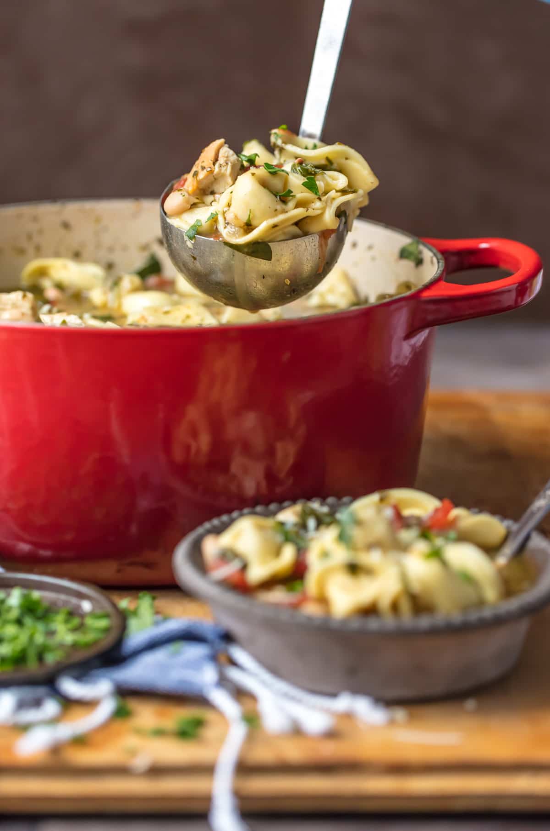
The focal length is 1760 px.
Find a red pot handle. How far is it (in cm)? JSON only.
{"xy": [480, 292], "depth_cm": 83.8}
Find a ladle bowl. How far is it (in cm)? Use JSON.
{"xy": [253, 263], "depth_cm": 84.6}
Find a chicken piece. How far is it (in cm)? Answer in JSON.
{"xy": [213, 170], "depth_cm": 85.6}
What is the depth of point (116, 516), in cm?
80.1
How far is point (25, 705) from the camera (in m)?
0.712
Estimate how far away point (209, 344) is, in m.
0.774
